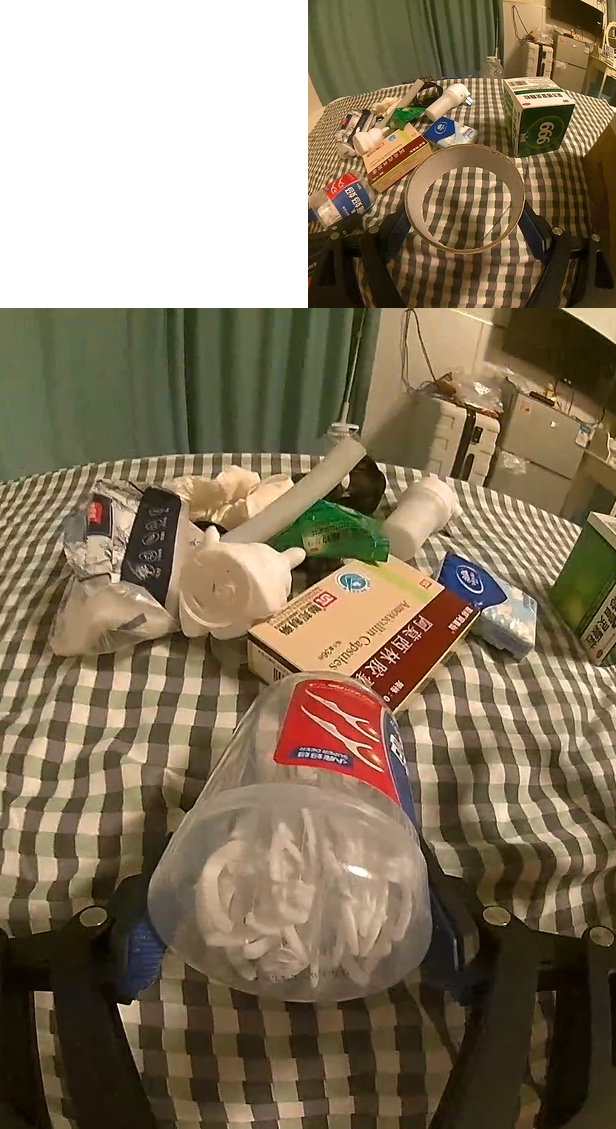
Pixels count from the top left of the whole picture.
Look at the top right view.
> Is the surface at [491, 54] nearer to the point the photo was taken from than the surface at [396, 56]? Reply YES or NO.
NO
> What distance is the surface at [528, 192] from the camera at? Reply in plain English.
I'd estimate 6.7 inches.
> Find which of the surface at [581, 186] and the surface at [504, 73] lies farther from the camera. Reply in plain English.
The surface at [504, 73] is the more distant one.
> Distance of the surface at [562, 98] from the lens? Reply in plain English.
5.7 inches or so.
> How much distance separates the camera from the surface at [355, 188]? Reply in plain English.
Depth: 6.2 inches.
